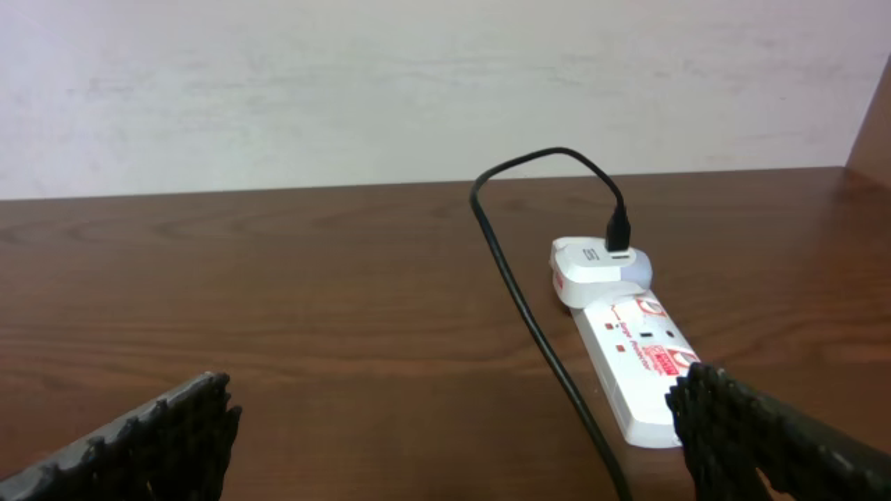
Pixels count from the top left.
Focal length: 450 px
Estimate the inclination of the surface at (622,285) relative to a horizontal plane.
70 degrees
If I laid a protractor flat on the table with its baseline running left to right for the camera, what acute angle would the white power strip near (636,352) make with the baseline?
82 degrees
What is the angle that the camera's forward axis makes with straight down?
59 degrees
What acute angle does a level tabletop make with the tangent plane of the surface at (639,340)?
7 degrees
